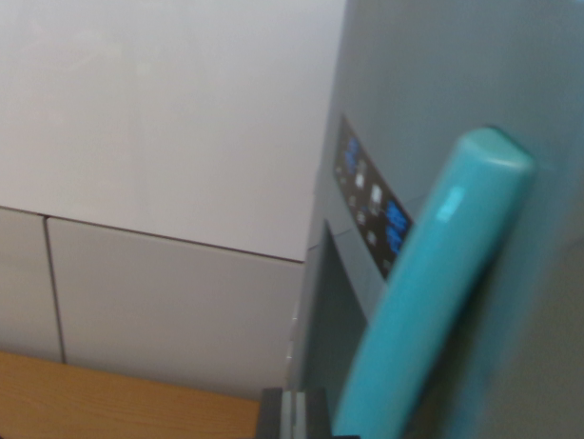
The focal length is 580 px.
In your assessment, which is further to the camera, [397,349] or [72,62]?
[72,62]

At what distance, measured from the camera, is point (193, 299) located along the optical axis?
1.921ft

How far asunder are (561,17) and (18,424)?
58.3cm

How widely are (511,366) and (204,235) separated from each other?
1.390 feet

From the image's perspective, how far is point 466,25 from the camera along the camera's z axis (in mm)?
161

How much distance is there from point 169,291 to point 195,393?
0.398 feet

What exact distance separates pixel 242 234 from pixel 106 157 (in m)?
0.137

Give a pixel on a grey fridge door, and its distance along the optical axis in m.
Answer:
(463, 80), 0.161 m

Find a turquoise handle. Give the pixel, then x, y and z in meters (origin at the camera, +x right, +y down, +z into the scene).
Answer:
(435, 299), at (0.036, 0.020, 0.147)

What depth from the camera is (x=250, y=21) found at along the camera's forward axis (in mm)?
446

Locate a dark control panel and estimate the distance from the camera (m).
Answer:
[368, 209], 0.233 m

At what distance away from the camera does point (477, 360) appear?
0.496ft

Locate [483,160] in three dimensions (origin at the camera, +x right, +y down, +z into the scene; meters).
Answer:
(0.043, -0.013, 0.132)

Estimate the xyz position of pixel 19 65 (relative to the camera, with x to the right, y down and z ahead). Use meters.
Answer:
(-0.220, -0.124, 0.477)

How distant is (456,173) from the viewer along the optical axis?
13.7 cm

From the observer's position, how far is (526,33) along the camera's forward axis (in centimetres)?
13.4

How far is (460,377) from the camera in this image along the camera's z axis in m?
0.158

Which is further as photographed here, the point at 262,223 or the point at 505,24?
the point at 262,223

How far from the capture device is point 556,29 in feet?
0.406
